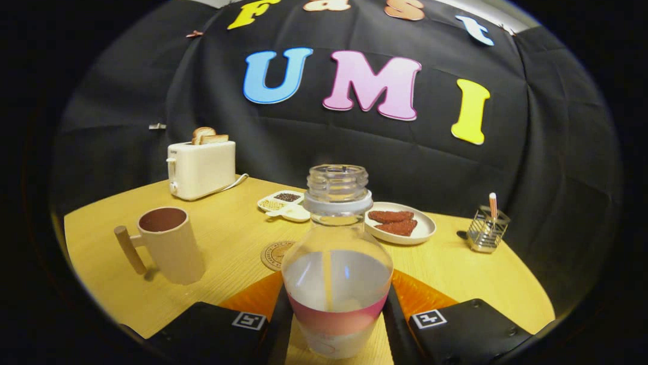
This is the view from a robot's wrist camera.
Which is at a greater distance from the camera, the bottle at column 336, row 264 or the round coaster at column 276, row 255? the round coaster
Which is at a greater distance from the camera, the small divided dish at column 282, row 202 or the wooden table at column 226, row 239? the small divided dish
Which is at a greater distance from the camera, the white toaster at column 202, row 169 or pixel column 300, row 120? pixel column 300, row 120
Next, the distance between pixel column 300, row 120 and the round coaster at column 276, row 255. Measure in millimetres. 588 millimetres
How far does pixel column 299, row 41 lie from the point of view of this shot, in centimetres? 63.6 centimetres
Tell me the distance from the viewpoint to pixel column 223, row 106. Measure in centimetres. 77.7 centimetres
